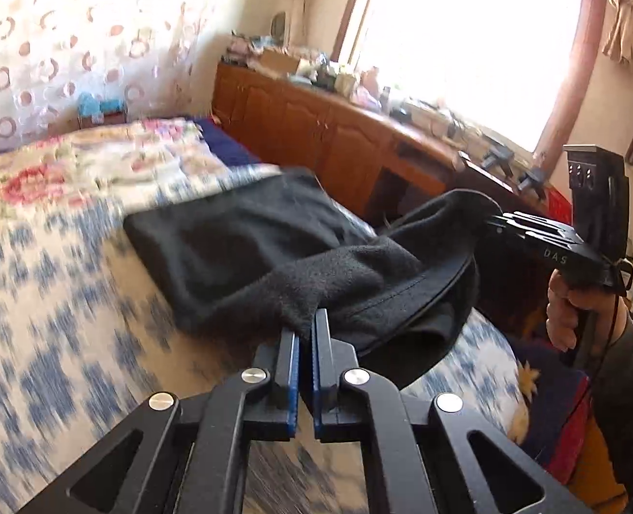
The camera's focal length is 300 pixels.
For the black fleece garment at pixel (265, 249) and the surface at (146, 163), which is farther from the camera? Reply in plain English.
As for the black fleece garment at pixel (265, 249) and the surface at (146, 163), the farther away is the surface at (146, 163).

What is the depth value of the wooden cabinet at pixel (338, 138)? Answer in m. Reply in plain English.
The distance between the lens and the wooden cabinet at pixel (338, 138) is 1.34 metres.

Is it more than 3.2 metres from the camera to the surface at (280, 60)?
Nope

